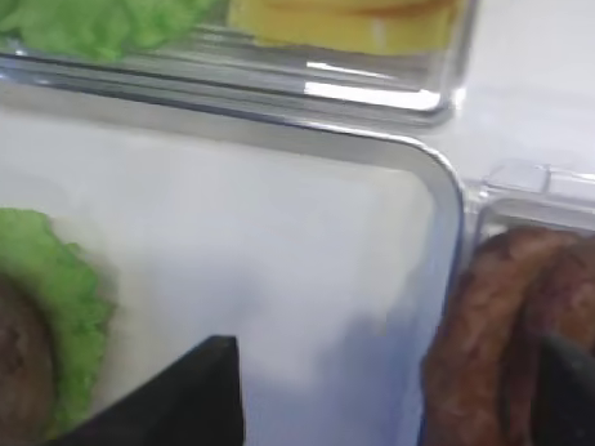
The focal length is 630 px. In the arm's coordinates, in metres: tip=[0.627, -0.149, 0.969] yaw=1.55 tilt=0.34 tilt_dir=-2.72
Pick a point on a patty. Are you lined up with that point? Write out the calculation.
Patty: at (461, 364)
Going straight down, the gripper lands at: (434, 298)
Gap right in the image ~ 0.012 m
Gap up in the image ~ -0.012 m
Image right, in the arm's axes = (cos(yaw), sin(yaw)) = (cos(1.55), sin(1.55)) = (0.021, 1.000)
Image up, in the arm's axes = (-sin(yaw), cos(yaw)) = (-1.000, 0.021)
Move = gap right * image right + gap up * image up = 0.012 * (0.021, 1.000) + (-0.012) * (-1.000, 0.021) = (0.012, 0.012) m
Goal = tip + move = (0.627, -0.149) + (0.012, 0.012) = (0.639, -0.137) m
Distance to move = sqrt(0.012**2 + 0.012**2) = 0.017 m
Lined up (within 0.02 m)? 0.017 < 0.02, so yes
